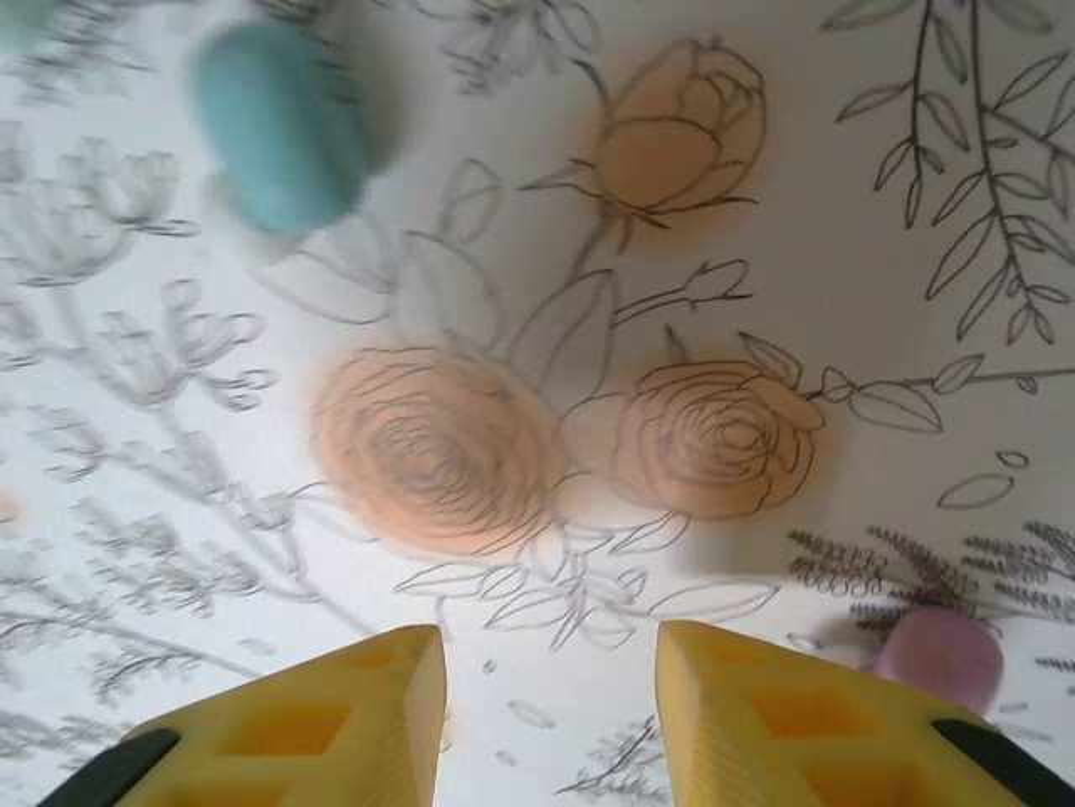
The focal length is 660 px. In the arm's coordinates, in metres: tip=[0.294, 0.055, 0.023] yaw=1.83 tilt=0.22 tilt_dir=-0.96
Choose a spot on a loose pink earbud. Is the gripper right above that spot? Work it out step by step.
Loose pink earbud: pixel (941, 659)
Going straight down, the gripper lands at: (568, 575)
Gap right in the image ≈ 0.055 m
Gap up in the image ≈ -0.001 m
Image right, in the arm's axes = (cos(yaw), sin(yaw)) = (cos(1.83), sin(1.83)) = (-0.256, 0.967)
Image up, in the arm's axes = (-sin(yaw), cos(yaw)) = (-0.967, -0.256)
Move = gap right · image right + gap up · image up = 0.055 · (-0.256, 0.967) + (-0.001) · (-0.967, -0.256) = (-0.013, 0.053) m
New position = tip + move = (0.294, 0.055) + (-0.013, 0.053) = (0.281, 0.108) m
Distance to move = √((-0.013)² + 0.053²) = 0.055 m
Lined up (within 0.02 m)? 0.055 ≥ 0.02, so no
